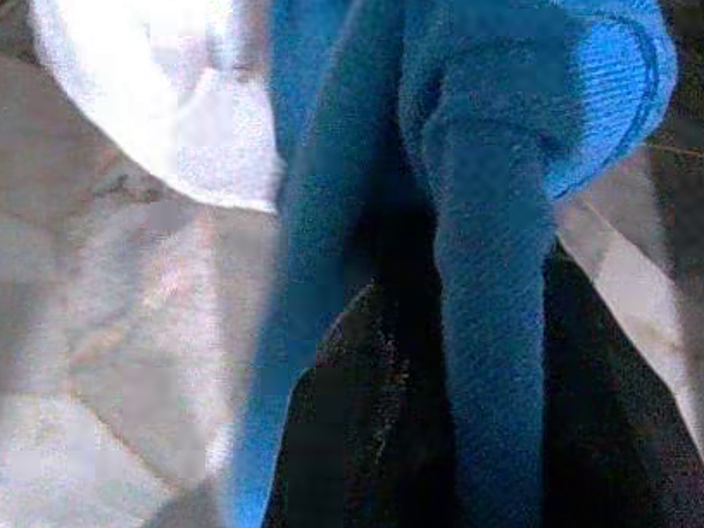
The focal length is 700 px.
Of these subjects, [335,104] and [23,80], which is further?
[23,80]

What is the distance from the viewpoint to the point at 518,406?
0.197 feet

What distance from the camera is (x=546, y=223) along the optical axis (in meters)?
0.065

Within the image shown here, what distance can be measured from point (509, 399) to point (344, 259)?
4.0cm

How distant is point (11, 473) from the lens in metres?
0.716

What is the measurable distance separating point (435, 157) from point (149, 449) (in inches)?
28.08

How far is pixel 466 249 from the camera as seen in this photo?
2.48 inches

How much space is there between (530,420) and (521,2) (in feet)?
0.137

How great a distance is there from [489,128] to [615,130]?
1.7 centimetres

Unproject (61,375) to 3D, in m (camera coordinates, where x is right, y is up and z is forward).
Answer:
(-0.304, -0.116, 0.762)

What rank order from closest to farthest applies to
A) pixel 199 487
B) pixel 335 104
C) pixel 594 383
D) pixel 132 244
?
pixel 594 383 → pixel 335 104 → pixel 199 487 → pixel 132 244

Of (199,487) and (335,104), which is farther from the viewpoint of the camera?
(199,487)

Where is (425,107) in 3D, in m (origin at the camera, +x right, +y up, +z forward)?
(0.008, 0.017, 0.075)

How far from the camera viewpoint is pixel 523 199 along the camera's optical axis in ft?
0.209

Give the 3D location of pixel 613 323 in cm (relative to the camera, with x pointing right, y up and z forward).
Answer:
(2.7, -0.6, 7.0)

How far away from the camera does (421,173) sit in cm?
7.7

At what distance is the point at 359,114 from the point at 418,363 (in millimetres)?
36

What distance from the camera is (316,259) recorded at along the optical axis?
95mm

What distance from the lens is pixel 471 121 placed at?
6.6 centimetres

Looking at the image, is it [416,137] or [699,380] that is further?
[699,380]

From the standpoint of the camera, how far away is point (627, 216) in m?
0.843

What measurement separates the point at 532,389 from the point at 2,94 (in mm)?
1026

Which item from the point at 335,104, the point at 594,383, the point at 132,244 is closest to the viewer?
the point at 594,383
